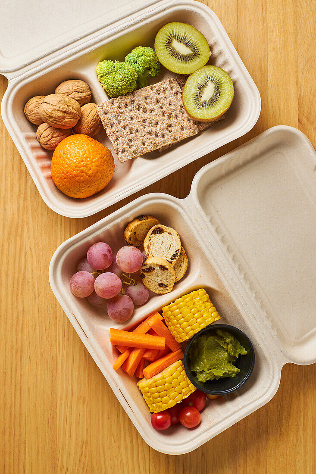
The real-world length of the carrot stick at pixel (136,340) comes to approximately 5.2 centimetres.
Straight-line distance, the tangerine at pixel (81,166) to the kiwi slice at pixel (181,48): 15.5 centimetres.
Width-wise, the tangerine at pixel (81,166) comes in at 5.8 centimetres.
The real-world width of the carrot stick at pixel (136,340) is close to 1.2 centimetres.
